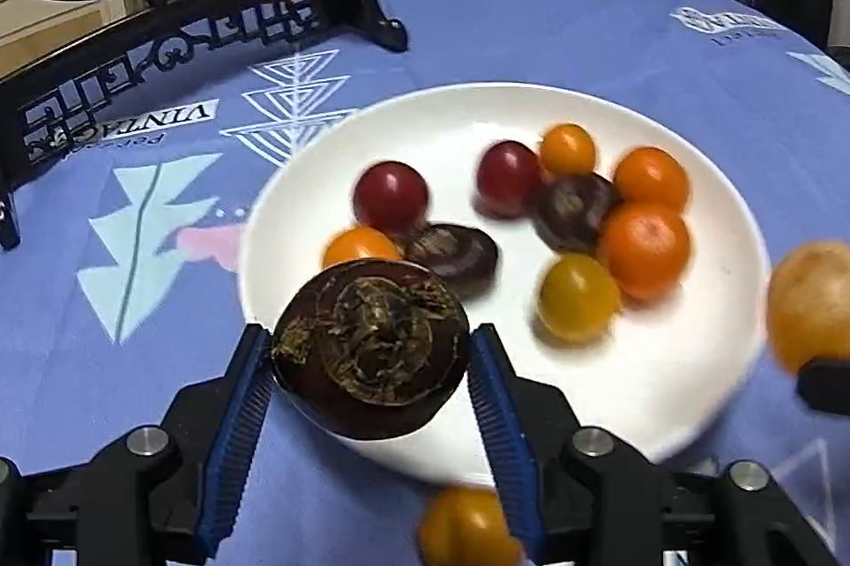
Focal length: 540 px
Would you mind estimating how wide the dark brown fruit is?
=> roughly 3.9 centimetres
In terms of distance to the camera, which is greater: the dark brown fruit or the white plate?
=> the white plate
